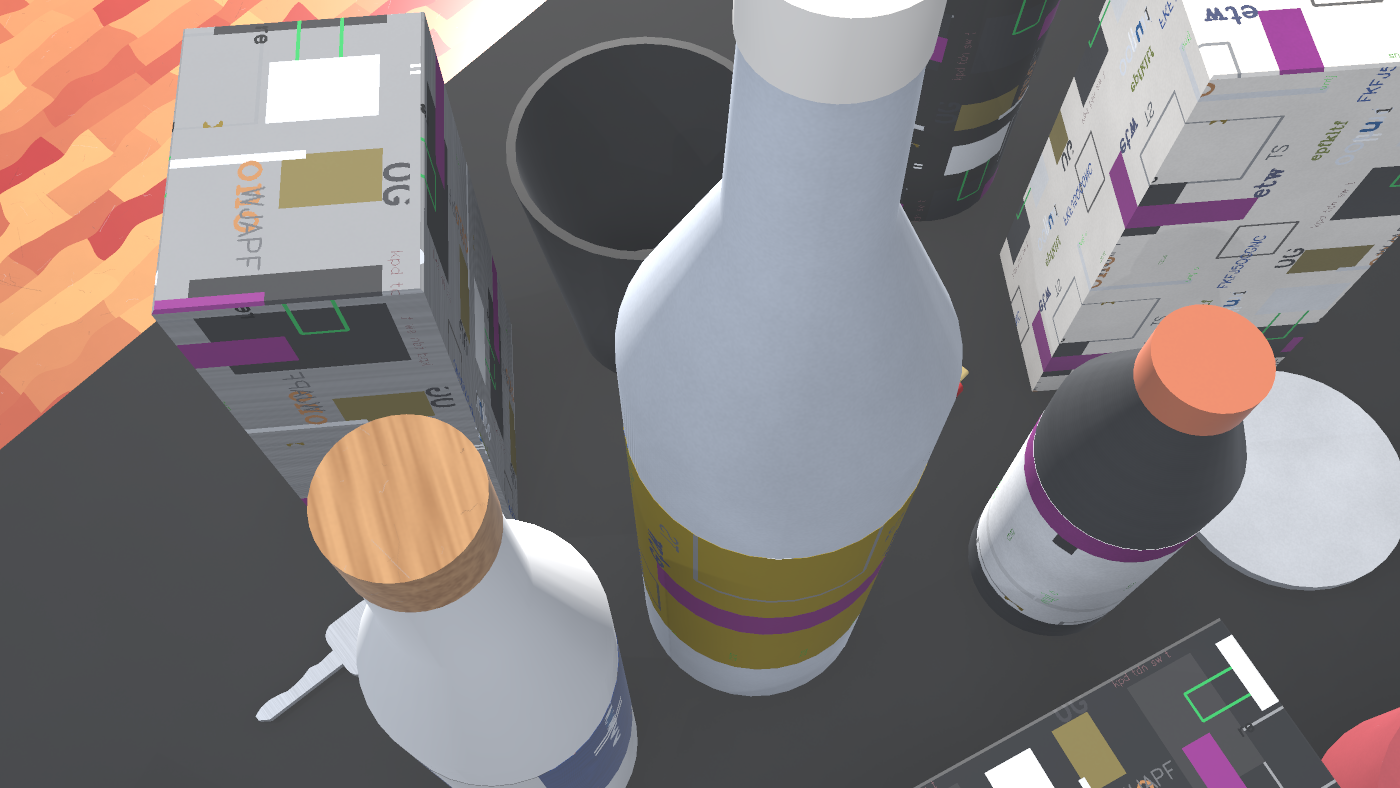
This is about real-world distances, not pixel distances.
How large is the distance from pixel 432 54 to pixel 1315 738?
14.14 inches

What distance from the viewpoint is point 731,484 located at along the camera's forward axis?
0.249 metres

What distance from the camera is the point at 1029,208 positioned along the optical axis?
1.485 ft

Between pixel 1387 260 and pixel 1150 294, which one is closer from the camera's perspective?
pixel 1150 294

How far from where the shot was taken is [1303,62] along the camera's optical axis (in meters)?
0.308

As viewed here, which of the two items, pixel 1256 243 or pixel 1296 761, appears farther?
pixel 1256 243

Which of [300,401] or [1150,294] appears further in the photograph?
[1150,294]

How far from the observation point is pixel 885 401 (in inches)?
9.38

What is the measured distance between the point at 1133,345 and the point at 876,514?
0.208m

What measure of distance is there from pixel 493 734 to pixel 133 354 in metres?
0.288

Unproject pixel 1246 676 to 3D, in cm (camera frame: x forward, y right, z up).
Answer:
(33.1, 14.8, -7.7)

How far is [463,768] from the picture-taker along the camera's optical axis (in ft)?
0.894

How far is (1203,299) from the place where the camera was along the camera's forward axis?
16.23 inches

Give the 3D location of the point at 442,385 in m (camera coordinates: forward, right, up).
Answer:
(0.331, -0.070, 0.002)

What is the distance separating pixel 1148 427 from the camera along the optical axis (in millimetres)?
310

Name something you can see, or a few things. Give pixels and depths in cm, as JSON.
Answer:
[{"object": "bottle", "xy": [1121, 471], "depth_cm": 32.0}, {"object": "cup", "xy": [616, 164], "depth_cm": 44.7}]

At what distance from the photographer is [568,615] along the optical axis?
0.265 metres

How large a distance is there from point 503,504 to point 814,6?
283mm
